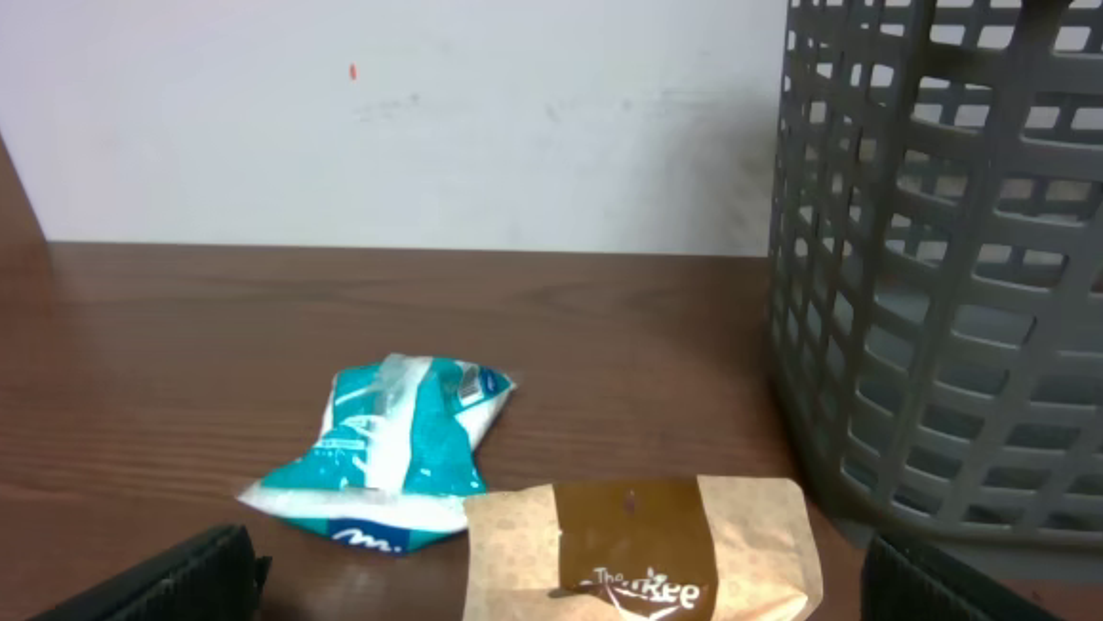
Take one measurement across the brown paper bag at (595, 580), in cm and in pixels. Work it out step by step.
Real size ≈ 14.7 cm
Endpoints: (469, 580), (820, 580)
Size in pixels = 820 - 469 = 351 px
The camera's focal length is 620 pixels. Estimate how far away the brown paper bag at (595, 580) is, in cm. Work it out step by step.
Depth = focal length · real size / size in pixels = 620 · 14.7 / 351 = 26.0 cm
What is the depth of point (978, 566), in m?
0.288
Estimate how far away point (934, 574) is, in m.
0.076
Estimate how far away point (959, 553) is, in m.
0.283
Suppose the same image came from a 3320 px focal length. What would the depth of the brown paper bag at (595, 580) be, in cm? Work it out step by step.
Depth = focal length · real size / size in pixels = 3320 · 14.7 / 351 = 139.0 cm
